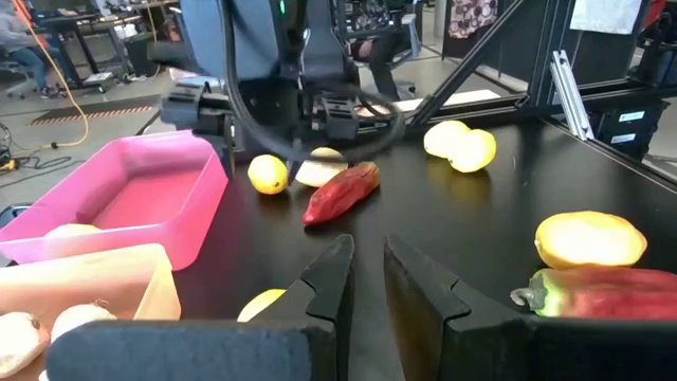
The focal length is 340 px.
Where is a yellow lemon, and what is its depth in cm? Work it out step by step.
Pixel: (471, 151)
Endpoints: (449, 159), (496, 142)
Span in pixels = √((496 - 449)² + (159 - 142)²) = 50 px
Actual span ≈ 6.3 cm
Distance = focal length · actual span / span in pixels = 340 · 6.3 / 50 = 42.8 cm
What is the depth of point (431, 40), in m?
4.07
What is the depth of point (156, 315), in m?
0.26
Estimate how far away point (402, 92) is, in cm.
320.3
